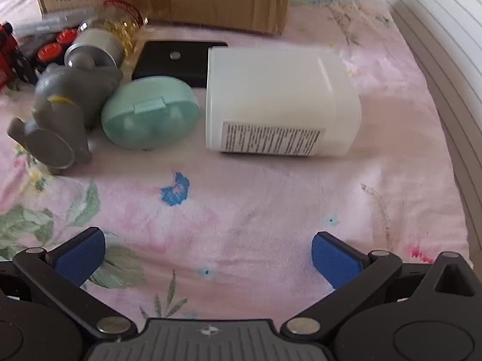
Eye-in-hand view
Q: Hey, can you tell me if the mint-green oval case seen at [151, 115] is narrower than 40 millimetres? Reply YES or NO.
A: NO
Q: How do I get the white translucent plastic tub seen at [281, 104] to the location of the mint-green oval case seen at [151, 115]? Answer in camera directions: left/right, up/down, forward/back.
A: left: 69 millimetres, then down: 3 millimetres, then forward: 17 millimetres
